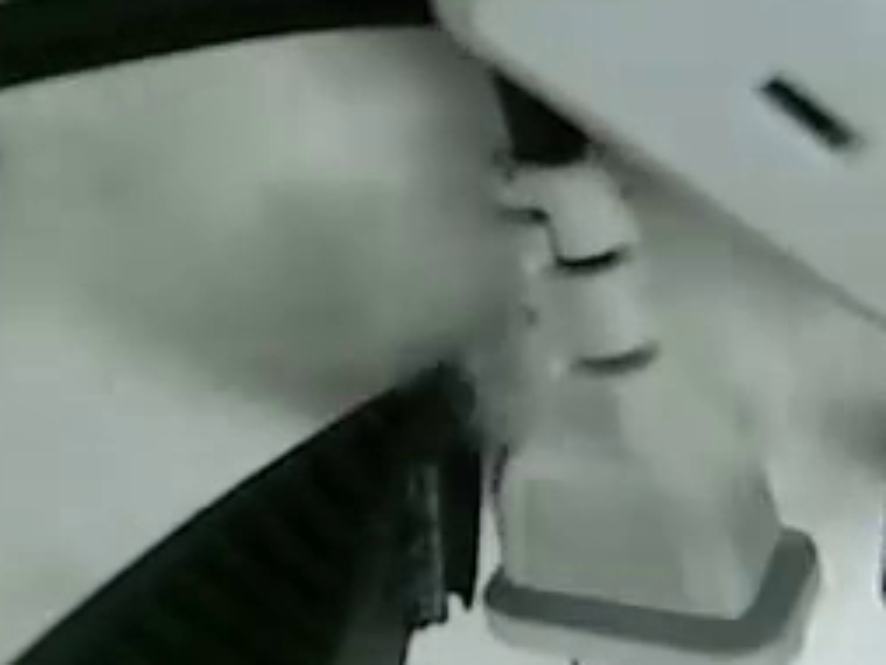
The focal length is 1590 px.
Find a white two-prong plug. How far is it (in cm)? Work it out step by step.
Location: (653, 561)
Endpoints: (500, 468), (766, 480)
Size in pixels = √((766 − 500)² + (480 − 468)²) = 266 px
Actual size ≈ 2.0 cm
Distance = focal length × actual size / size in pixels = 1590 × 2.0 / 266 = 12.0 cm
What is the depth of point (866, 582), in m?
0.13
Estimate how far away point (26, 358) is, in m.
0.12
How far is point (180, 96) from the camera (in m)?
0.11
